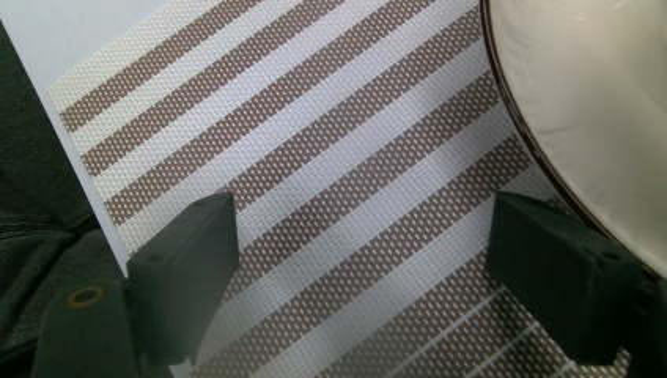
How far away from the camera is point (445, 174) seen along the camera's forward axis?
0.11 meters

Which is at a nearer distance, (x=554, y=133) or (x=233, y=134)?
(x=554, y=133)

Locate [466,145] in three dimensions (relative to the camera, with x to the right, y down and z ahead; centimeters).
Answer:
(4.5, -1.4, 11.5)

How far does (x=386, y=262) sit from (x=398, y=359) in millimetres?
29

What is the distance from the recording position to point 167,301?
0.206 feet

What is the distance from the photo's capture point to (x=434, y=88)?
0.12 meters

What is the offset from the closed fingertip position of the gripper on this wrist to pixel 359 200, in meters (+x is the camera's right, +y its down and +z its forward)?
(0.000, -0.002, 0.003)

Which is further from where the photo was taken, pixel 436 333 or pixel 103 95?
pixel 103 95

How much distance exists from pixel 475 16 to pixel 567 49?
0.03 metres

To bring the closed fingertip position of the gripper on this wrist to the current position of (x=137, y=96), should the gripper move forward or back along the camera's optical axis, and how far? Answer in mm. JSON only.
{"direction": "forward", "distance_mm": 23}

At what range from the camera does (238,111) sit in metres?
0.13

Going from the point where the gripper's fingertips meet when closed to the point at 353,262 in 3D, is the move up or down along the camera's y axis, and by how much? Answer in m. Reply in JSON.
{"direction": "down", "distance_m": 0.017}

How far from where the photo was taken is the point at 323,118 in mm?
124

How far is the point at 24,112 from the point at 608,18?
0.38 metres

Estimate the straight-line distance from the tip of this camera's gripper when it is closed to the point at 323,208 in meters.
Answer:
0.01

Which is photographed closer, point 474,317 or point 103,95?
point 474,317

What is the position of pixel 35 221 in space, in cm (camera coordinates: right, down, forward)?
(-26.7, 2.9, 30.4)

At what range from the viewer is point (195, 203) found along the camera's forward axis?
0.287 ft

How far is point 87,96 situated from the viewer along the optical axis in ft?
0.45

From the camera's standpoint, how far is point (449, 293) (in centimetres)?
10.6

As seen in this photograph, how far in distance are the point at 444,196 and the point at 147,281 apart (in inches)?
3.46

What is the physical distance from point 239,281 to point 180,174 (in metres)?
0.04

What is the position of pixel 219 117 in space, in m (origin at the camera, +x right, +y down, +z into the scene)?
(-0.043, -0.027, 0.128)

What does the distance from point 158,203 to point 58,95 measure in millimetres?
68

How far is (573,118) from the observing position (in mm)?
104
